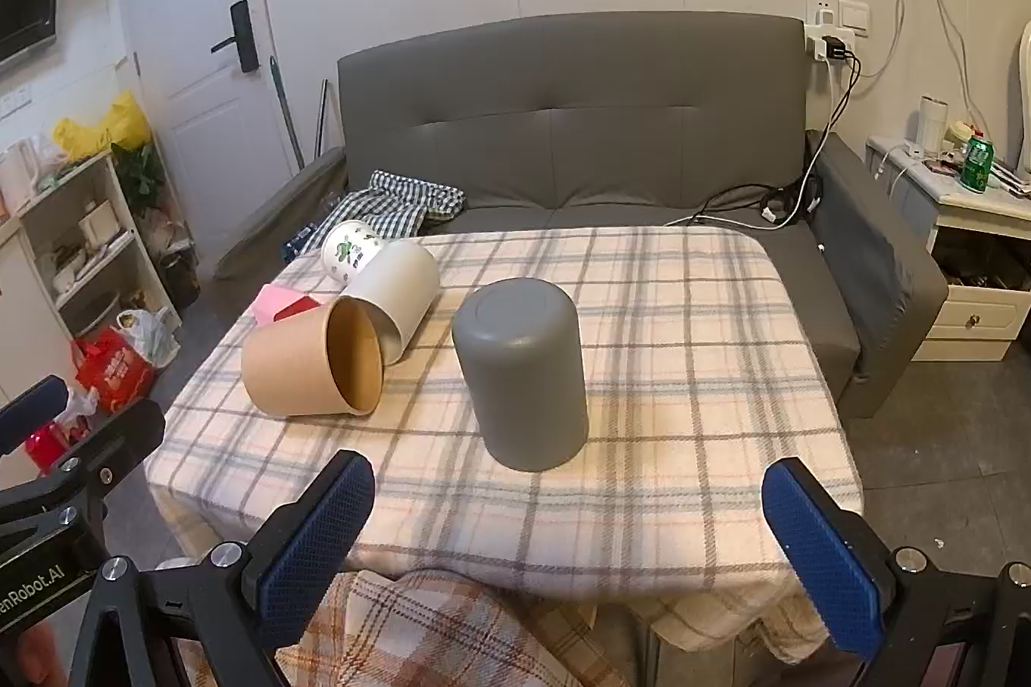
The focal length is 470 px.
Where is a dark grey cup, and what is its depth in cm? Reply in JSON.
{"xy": [523, 370], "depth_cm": 22.9}
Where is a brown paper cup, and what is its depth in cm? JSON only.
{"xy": [313, 370], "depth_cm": 27.7}
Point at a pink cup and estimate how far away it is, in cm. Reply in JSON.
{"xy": [279, 301], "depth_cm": 35.8}
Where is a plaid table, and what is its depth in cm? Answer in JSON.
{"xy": [685, 343], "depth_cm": 36.2}
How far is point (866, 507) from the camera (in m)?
0.696
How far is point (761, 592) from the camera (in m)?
0.212
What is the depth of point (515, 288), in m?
0.254
